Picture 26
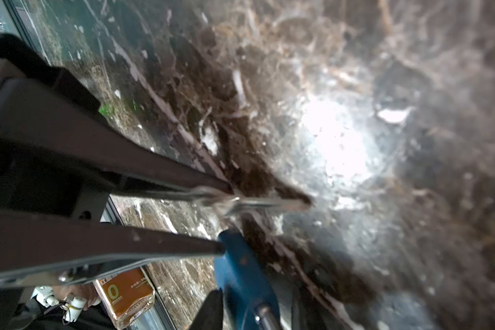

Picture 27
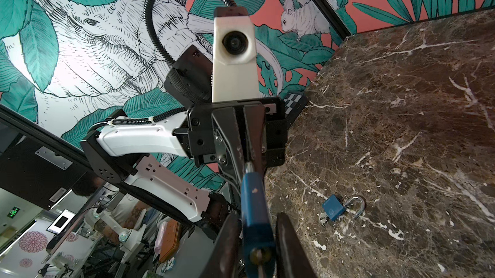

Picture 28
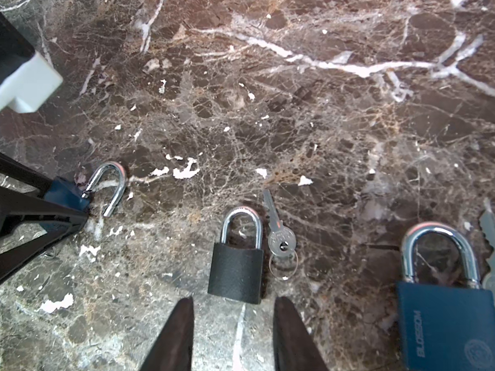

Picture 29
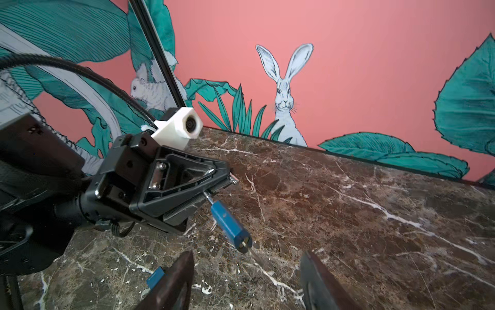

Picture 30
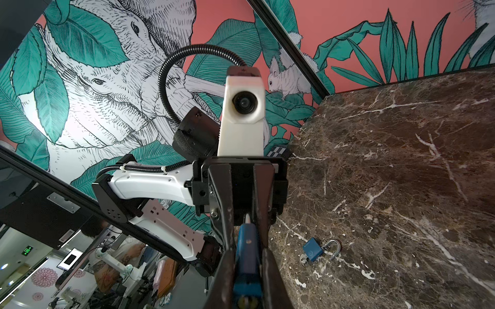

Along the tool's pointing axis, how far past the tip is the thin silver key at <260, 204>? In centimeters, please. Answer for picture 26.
approximately 1.4 centimeters

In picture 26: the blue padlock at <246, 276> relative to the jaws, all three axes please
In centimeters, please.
left: 0.2 centimeters / up: 1.6 centimeters / back: 0.2 centimeters

